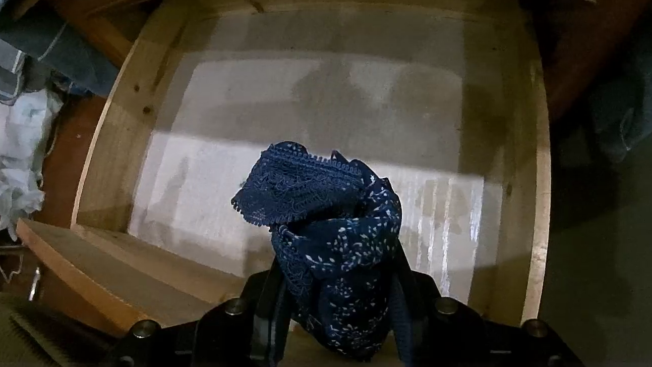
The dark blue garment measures 0.044 meters across.
